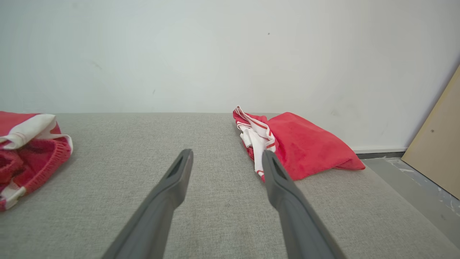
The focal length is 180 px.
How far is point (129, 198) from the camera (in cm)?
20.5
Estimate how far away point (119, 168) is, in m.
0.244
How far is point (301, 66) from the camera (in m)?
0.625
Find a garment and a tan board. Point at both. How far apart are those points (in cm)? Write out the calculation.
Garment: pixel (310, 151), depth ≈ 28.4 cm
Tan board: pixel (424, 158), depth ≈ 83.0 cm
Gap in the image plane ≈ 83.9 cm
Depth gap = 83.0 − 28.4 = 54.6 cm
Distance = √(gap in the image plane² + depth gap²) = √(83.9² + 54.6²) = 100.1 cm
